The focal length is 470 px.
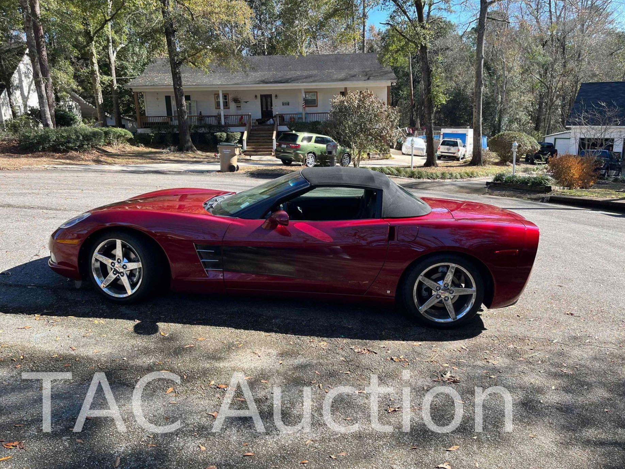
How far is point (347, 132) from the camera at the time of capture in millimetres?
18973

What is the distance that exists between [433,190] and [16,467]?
50.1 ft

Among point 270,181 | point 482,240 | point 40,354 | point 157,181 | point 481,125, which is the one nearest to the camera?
point 40,354

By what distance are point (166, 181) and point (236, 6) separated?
1295cm

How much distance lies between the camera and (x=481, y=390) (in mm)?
3338

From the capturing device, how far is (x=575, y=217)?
1120 cm

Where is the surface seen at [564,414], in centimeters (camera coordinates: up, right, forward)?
(-118, 165, 309)

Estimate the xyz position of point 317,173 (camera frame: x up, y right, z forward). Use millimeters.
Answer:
(604, 46, 4679)

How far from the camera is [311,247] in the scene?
13.5 feet

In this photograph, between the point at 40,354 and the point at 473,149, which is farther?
the point at 473,149

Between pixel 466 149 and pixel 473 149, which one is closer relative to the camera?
pixel 473 149

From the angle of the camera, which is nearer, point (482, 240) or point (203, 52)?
point (482, 240)

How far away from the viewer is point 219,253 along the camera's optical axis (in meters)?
4.16

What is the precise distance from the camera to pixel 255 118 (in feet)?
116

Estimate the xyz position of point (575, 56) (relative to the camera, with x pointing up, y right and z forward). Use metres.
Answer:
(16.62, 24.48, 43.85)

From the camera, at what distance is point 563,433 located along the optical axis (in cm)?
290

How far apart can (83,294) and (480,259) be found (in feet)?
12.1

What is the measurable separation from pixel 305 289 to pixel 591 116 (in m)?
28.3

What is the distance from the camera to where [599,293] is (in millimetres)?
5324

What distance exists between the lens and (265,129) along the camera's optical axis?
32.6 m

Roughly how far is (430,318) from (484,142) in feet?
109

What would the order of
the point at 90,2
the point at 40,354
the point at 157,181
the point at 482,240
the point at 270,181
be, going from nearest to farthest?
the point at 40,354 → the point at 482,240 → the point at 270,181 → the point at 157,181 → the point at 90,2

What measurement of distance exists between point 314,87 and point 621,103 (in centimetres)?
1966
